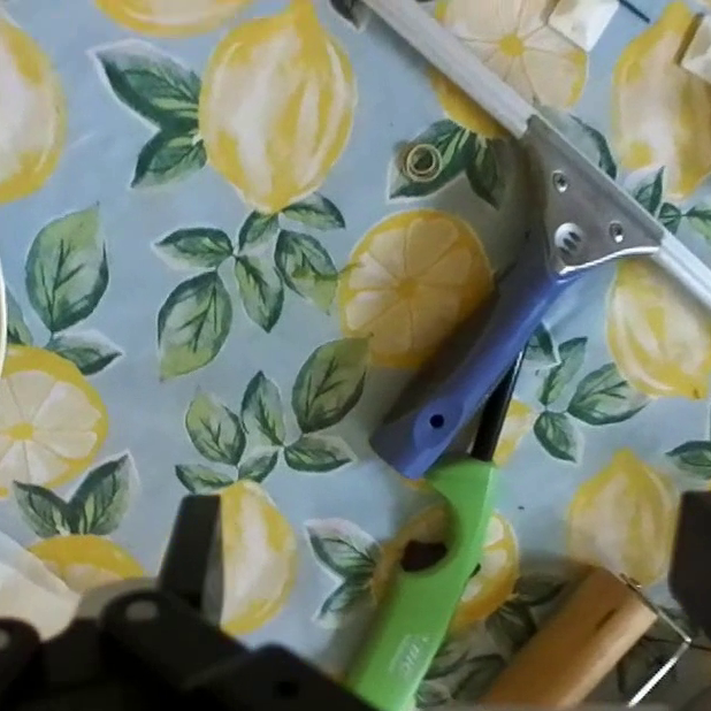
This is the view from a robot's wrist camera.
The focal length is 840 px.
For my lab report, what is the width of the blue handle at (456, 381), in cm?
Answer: Roughly 3.1 centimeters
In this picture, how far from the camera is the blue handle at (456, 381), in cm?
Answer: Roughly 39.0 centimeters
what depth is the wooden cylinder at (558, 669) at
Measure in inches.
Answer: Roughly 17.5 inches
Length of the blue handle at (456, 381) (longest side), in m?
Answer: Roughly 0.115 meters
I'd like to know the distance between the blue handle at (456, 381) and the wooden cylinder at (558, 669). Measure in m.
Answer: Roughly 0.172 meters
